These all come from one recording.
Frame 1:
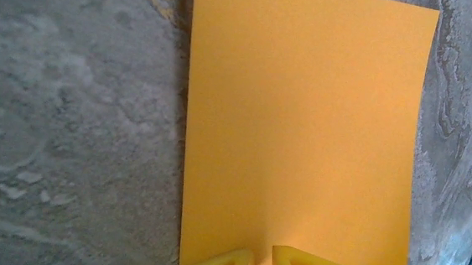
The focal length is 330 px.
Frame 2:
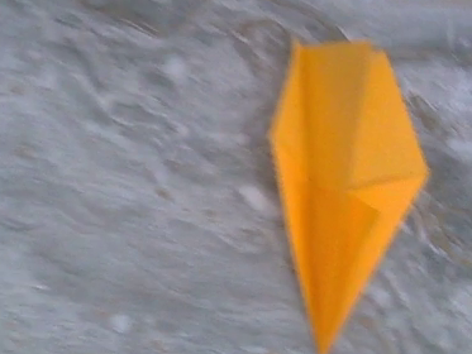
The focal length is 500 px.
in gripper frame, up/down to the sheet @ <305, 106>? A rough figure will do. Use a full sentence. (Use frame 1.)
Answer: From the hand camera's perspective, the sheet @ <305, 106> is offset from the gripper centerline by 0.04m up.
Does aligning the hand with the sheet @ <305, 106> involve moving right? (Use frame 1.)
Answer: Yep
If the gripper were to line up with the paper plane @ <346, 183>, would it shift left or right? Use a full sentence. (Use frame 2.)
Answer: To bring the tool in line with the paper plane @ <346, 183>, nudge it right.
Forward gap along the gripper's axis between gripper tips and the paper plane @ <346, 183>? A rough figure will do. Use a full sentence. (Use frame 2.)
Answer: In the gripper's forward direction, the gap from the tips to the paper plane @ <346, 183> measures 0.18m.
